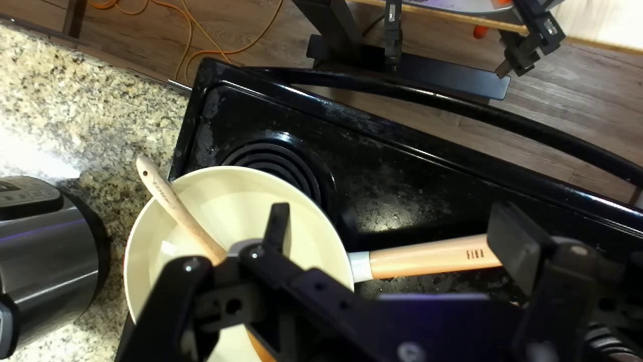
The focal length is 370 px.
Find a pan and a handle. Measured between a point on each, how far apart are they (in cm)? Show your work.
Pan: at (228, 194), depth ≈ 46.6 cm
Handle: at (458, 254), depth ≈ 39.3 cm
Offset in the image plane ≈ 27.1 cm
Depth offset = 46.6 − 39.3 = 7.3 cm
Total distance = √(offset in the image plane² + depth offset²) = √(27.1² + 7.3²) = 28.1 cm
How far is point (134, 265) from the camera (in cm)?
46.1
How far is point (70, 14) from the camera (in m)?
1.558
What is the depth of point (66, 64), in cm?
59.0
